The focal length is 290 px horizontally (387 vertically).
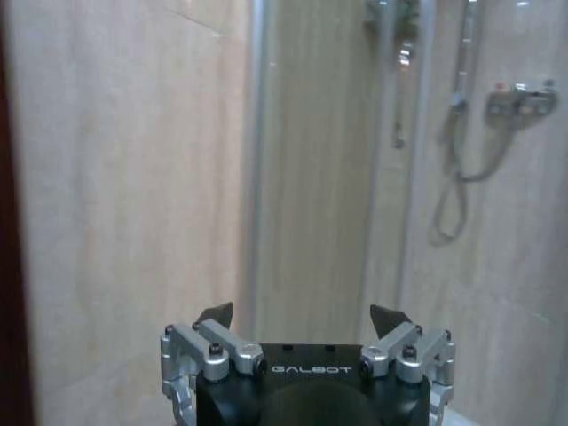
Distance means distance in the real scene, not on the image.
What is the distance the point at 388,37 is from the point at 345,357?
1447 mm

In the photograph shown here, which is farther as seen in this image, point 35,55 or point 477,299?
point 477,299

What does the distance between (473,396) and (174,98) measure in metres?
1.431

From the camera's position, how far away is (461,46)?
1.213 m

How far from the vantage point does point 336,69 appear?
114.3cm

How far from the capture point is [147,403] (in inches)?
28.72

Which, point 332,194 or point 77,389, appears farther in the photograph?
point 332,194

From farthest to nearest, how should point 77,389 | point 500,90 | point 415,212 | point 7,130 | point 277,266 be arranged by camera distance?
point 415,212 > point 500,90 > point 277,266 > point 77,389 > point 7,130

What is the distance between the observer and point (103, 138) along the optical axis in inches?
23.39

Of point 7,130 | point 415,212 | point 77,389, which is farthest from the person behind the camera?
point 415,212

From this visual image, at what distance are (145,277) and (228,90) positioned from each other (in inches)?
16.77

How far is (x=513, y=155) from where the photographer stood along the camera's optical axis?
112.7 cm

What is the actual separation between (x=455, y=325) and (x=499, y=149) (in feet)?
1.867

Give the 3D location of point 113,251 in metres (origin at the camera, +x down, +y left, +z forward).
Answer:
(0.061, 0.387, 0.634)

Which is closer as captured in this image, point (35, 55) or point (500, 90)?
point (35, 55)

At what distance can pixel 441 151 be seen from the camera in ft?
4.191

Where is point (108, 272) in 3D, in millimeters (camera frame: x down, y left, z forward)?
(94, 396, 632)

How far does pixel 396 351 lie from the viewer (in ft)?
0.483

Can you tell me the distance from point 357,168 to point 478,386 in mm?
871

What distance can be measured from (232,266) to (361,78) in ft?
2.831

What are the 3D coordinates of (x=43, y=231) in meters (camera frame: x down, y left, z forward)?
(0.024, 0.465, 0.543)

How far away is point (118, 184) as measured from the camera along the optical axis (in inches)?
24.64

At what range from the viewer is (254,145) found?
878 millimetres
